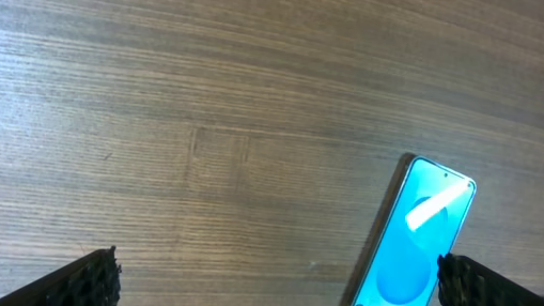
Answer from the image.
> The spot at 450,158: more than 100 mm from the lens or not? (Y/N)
Y
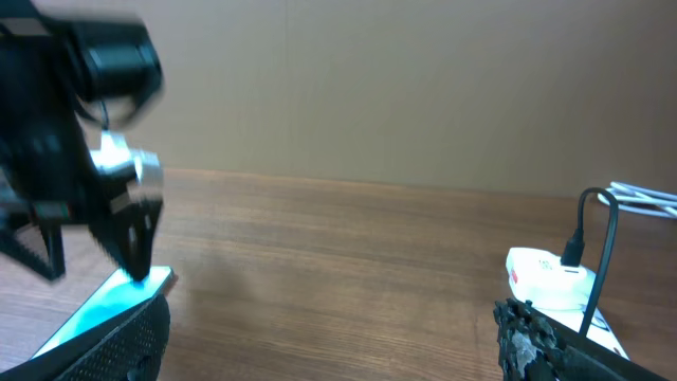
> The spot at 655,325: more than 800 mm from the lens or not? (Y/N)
N
